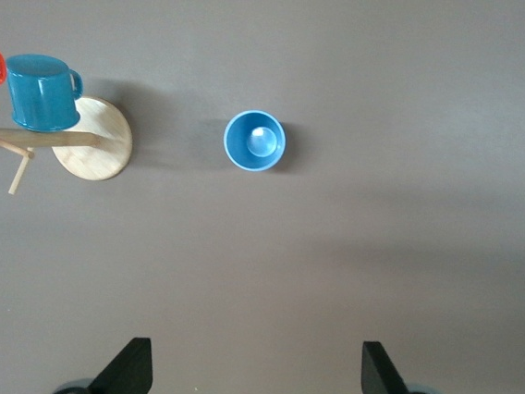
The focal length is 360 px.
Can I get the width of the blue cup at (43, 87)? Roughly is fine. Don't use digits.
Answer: eighty-seven millimetres
